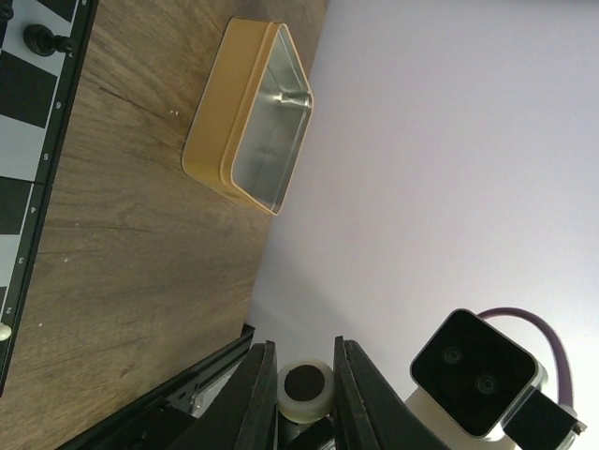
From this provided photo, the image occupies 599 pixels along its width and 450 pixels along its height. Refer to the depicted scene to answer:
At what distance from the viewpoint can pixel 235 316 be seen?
63.2 cm

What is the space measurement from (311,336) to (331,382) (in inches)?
25.18

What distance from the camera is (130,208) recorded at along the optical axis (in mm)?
323

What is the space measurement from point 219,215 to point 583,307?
1.953 ft

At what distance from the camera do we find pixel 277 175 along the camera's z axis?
0.537 metres

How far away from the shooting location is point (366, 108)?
2.263 feet

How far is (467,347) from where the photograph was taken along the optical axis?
6.41 inches

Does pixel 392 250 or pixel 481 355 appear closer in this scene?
pixel 481 355

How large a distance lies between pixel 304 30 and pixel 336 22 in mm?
161

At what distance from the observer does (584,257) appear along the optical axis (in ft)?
1.944

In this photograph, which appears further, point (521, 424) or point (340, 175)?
point (340, 175)

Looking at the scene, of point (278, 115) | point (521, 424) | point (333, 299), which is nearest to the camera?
point (521, 424)

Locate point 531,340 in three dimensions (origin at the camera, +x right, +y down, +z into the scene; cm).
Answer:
(37.6, 18.6, 59.9)

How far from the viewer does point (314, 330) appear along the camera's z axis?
0.706 m

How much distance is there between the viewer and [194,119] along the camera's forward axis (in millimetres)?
372

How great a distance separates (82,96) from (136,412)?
33.4 cm

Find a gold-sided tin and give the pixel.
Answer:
(253, 112)

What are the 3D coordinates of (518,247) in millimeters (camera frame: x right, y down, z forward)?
(365, 33, 618)
